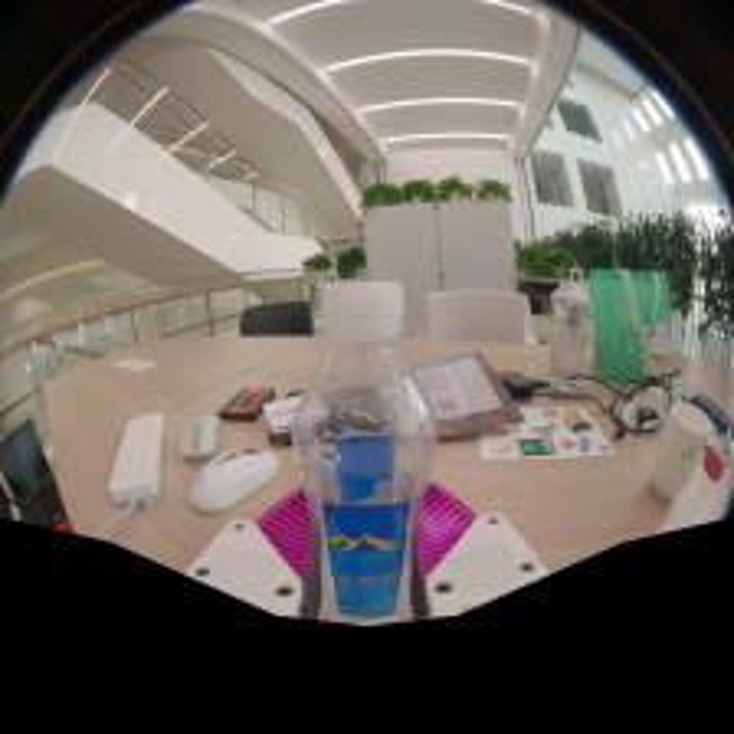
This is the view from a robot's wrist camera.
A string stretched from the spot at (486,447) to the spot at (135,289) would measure 13.3 feet.
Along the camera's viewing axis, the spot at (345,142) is 19.0 feet out.
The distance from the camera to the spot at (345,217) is 21.7 feet.
